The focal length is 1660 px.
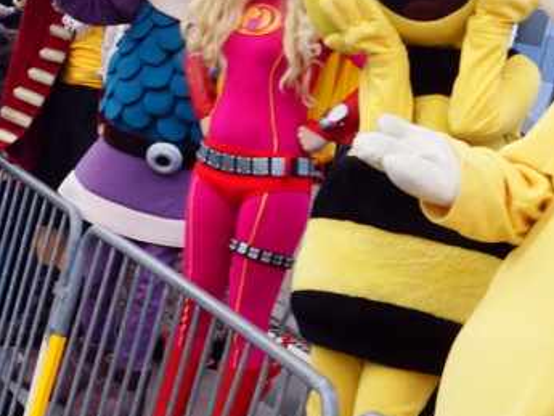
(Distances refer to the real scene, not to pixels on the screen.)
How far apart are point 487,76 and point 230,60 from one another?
1067 millimetres

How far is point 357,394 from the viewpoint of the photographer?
431 cm

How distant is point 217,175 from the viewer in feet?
16.5

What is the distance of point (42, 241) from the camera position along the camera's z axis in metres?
5.72

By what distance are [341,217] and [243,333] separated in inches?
14.9

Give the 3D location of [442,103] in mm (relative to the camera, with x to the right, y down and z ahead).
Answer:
(429, -277, 4495)

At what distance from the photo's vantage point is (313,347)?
4.33m

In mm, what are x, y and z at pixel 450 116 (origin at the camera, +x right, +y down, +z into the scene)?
(429, -231, 4282)

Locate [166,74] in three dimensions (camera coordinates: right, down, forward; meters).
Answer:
(-0.38, -0.46, 5.66)

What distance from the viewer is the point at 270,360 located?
13.4ft

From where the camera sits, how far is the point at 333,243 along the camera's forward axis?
419cm

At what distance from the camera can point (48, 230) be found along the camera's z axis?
569 cm

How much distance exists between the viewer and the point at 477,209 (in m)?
3.67

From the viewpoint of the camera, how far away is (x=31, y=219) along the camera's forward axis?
19.2 feet

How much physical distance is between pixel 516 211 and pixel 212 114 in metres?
1.58

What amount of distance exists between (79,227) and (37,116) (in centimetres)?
136

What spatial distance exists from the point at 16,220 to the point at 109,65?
0.68 meters

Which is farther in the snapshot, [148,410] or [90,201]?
[90,201]

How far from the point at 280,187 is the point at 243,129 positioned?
21cm
